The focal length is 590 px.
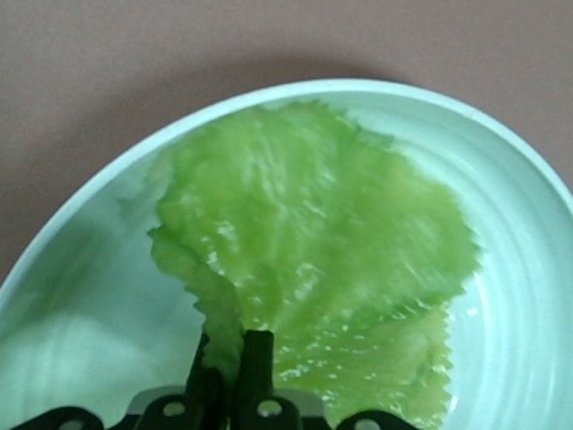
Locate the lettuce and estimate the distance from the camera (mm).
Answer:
(314, 249), 161 mm

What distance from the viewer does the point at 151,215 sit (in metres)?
0.160

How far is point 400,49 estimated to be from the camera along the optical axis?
0.181 meters

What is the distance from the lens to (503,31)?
0.190m

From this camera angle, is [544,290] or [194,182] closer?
[194,182]

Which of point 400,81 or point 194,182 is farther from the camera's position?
point 400,81

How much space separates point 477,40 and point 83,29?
4.80 inches

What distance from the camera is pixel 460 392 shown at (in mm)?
210

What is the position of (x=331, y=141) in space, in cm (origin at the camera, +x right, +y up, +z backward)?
(1.2, 2.0, -16.2)

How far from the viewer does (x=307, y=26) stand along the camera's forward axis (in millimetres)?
170

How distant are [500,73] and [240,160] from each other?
3.83 inches

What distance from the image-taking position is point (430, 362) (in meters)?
0.174

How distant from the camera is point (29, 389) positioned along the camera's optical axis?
155mm

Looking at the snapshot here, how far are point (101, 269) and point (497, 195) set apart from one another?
118mm

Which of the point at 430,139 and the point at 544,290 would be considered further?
the point at 544,290

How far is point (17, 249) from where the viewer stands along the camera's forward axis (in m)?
0.161

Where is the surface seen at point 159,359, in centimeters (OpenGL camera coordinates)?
(-3.7, -4.1, -17.3)

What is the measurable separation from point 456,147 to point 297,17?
0.060m
